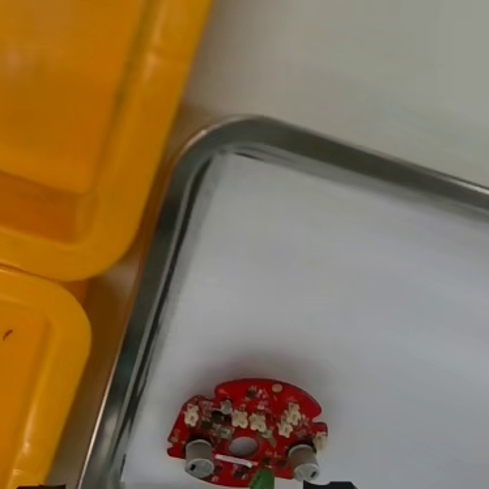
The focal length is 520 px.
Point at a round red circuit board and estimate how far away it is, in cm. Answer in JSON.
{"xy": [243, 429], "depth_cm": 29.9}
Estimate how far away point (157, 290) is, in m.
0.255
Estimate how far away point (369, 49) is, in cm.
25.2
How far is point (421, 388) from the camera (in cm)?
31.7
